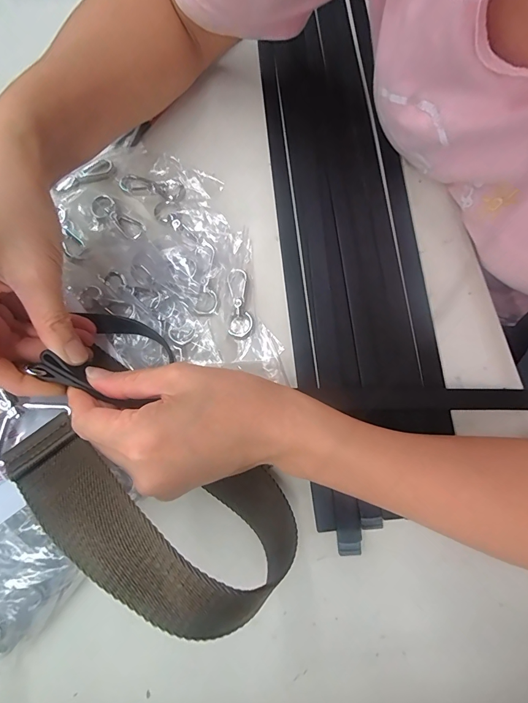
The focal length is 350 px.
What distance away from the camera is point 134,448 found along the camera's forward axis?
0.557 ft

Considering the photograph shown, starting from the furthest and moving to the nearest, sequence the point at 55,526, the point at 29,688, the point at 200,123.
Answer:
the point at 200,123 > the point at 29,688 > the point at 55,526

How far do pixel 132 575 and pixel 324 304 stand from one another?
0.216 m

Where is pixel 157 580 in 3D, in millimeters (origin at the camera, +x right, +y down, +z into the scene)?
(-49, 105, 164)

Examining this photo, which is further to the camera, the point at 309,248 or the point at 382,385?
the point at 309,248

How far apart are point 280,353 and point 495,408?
0.164 m

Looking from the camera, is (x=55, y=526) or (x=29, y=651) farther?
(x=29, y=651)

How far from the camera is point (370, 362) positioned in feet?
0.887

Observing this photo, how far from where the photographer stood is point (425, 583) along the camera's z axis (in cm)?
23.8

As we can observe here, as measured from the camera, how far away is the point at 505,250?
25.8 cm

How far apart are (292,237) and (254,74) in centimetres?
18.5

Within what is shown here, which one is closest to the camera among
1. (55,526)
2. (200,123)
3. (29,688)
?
(55,526)

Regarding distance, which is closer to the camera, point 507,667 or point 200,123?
point 507,667

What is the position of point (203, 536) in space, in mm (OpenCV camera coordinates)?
(-43, 134, 256)

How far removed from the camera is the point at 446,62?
0.676 feet

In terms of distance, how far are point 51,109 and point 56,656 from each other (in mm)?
344

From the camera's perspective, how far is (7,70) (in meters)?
0.358

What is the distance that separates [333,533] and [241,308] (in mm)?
178

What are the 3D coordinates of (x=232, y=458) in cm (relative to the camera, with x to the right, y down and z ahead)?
(-1.7, 5.9, 19.7)

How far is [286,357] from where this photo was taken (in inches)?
10.79

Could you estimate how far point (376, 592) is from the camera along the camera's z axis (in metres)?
0.239

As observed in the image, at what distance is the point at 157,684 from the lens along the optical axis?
0.231m

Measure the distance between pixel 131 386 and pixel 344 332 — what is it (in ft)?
0.533
